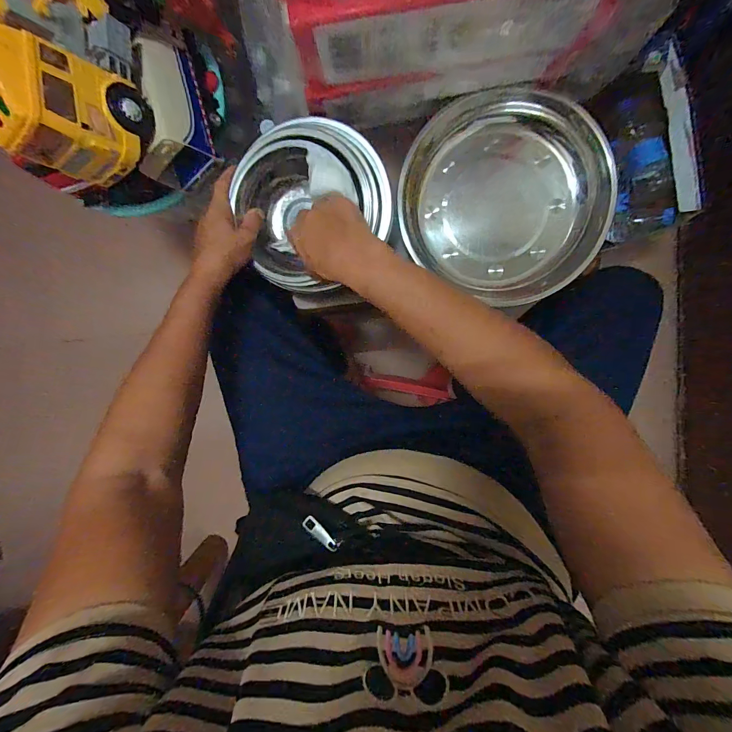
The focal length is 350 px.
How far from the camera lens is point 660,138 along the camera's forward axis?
0.664 m

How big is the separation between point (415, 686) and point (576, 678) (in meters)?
0.077

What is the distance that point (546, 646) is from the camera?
184 mm

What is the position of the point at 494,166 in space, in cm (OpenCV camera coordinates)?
(17.9, -27.9, 48.8)

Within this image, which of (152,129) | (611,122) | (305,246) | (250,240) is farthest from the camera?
(611,122)

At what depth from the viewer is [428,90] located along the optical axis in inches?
16.26

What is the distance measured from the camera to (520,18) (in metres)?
0.351

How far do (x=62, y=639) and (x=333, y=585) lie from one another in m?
0.145

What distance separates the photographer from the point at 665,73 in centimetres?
62.3

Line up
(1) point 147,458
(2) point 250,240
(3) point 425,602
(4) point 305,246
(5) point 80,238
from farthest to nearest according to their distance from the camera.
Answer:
(5) point 80,238
(2) point 250,240
(4) point 305,246
(1) point 147,458
(3) point 425,602

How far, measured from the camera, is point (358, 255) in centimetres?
32.8

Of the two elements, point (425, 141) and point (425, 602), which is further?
point (425, 141)

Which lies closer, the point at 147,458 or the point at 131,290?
the point at 147,458

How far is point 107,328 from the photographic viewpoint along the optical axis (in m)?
0.895

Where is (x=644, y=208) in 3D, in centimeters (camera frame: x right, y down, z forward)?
(56.6, -32.0, 71.1)

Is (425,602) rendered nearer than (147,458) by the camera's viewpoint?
Yes

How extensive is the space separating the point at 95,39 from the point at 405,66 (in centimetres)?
36.9

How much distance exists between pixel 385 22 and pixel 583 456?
0.417 meters

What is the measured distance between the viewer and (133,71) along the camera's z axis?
44.7 centimetres

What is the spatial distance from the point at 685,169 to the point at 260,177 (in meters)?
0.763

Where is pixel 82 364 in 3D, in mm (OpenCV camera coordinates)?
(-699, -4, 862)

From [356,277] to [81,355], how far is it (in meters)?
0.864

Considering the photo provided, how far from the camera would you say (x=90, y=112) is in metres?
0.404
